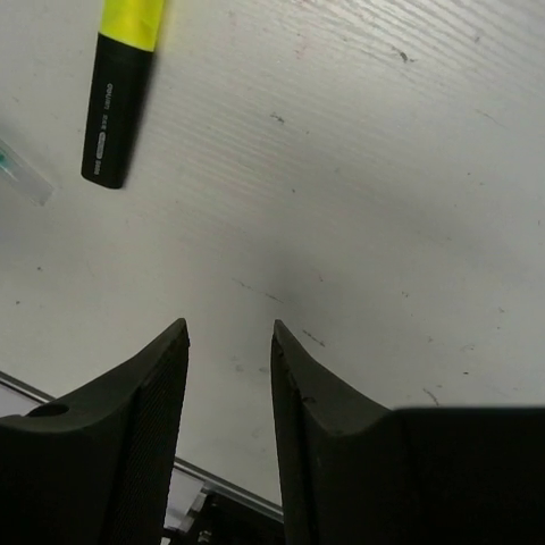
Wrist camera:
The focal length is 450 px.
- the yellow cap distance along gripper axis (centimetres): 13
- left or right the yellow cap: left
